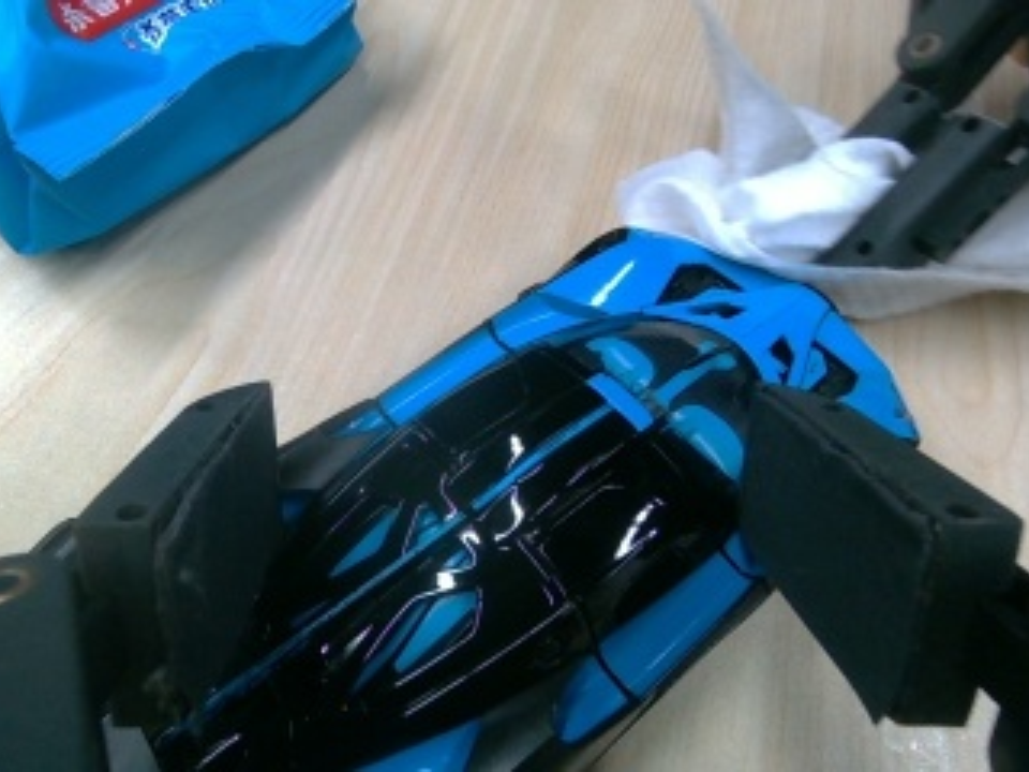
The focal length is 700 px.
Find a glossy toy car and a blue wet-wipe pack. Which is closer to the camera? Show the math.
Glossy toy car: pixel (512, 574), depth ≈ 9.3 cm
Blue wet-wipe pack: pixel (62, 104), depth ≈ 13.3 cm
Depths: 9.3 < 13.3
Closer to the camera: glossy toy car
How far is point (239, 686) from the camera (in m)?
0.08
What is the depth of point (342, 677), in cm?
8.8
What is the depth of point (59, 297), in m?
0.16
